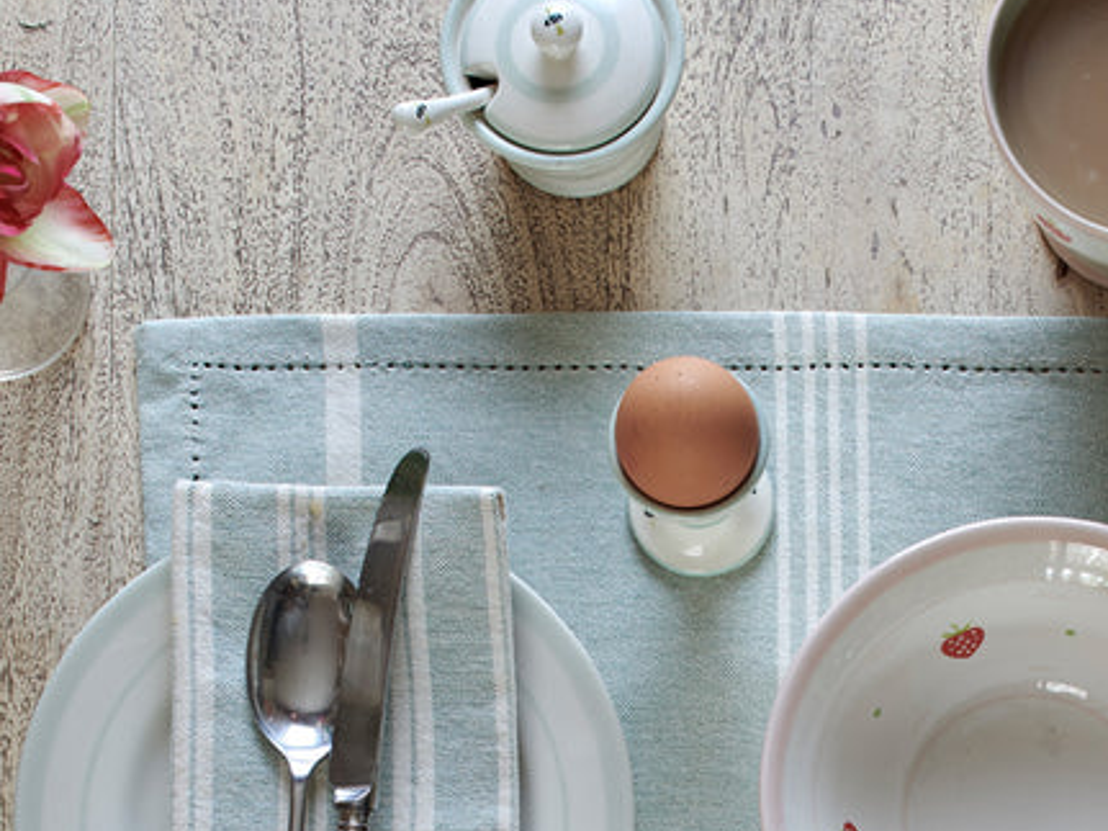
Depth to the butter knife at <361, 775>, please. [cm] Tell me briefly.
From the lens, the butter knife at <361, 775> is about 76.1 cm away.
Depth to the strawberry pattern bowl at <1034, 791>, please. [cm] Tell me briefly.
From the lens, the strawberry pattern bowl at <1034, 791> is about 77.2 cm away.
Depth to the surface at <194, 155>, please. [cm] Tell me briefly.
From the lens, the surface at <194, 155> is about 82.5 cm away.
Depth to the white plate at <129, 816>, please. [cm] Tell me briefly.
From the lens, the white plate at <129, 816> is about 77.4 cm away.
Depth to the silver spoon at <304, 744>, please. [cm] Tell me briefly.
From the lens, the silver spoon at <304, 744> is about 76.5 cm away.
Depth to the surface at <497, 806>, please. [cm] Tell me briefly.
From the lens, the surface at <497, 806> is about 76.4 cm away.
